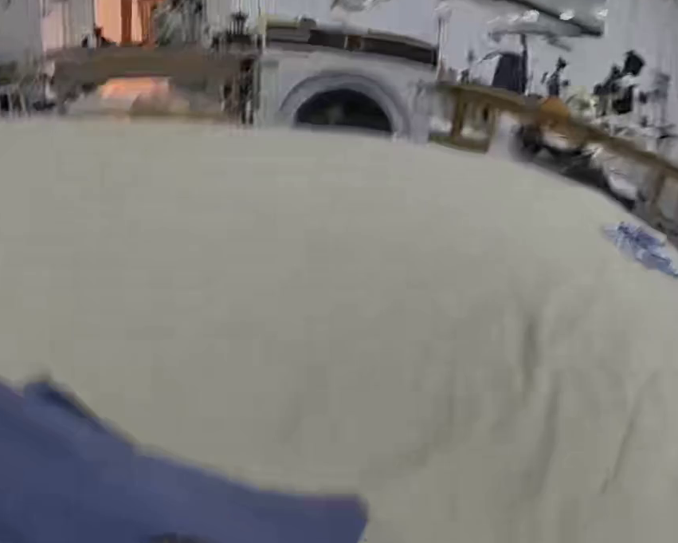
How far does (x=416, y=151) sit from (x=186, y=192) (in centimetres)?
59.4

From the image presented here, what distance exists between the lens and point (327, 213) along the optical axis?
49.8 cm

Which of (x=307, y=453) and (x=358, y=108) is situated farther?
(x=358, y=108)

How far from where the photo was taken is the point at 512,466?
227mm

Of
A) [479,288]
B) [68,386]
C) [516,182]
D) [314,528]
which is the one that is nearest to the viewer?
[314,528]

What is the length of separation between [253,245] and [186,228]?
0.223 feet

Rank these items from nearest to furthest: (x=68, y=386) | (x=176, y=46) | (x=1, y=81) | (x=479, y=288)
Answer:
(x=68, y=386) → (x=479, y=288) → (x=176, y=46) → (x=1, y=81)

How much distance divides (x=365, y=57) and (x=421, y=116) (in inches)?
10.64

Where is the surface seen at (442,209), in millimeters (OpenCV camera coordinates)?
(137, -81, 593)

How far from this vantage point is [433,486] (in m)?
0.20

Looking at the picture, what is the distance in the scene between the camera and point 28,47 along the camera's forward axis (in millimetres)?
4590

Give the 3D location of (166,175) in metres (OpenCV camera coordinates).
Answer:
(-0.212, -0.128, 0.542)

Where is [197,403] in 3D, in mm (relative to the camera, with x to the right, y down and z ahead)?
(-71, 67, 217)

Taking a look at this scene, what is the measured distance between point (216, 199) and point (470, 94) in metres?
1.35

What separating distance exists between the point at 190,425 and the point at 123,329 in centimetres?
9.0

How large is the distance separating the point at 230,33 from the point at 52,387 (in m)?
2.88

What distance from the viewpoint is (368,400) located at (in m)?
0.25

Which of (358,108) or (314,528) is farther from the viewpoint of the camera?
(358,108)

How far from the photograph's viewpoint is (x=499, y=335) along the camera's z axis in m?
0.34

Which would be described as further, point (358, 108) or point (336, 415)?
point (358, 108)

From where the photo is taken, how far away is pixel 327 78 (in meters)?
1.46

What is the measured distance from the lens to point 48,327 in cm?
24.0

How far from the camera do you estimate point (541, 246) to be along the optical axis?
1.820 ft
